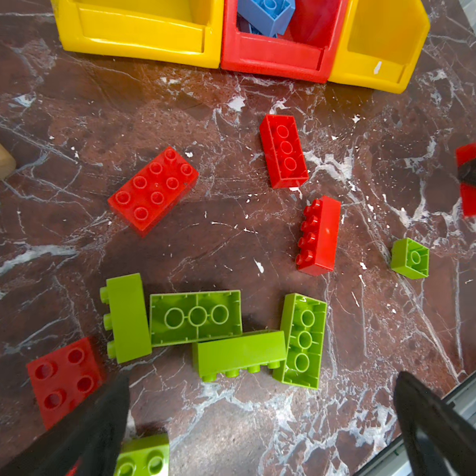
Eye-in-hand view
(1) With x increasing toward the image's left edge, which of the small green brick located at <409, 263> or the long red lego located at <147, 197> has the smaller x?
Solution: the small green brick
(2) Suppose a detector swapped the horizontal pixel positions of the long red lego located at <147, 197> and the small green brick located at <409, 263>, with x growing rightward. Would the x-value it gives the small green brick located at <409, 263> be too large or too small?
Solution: too small
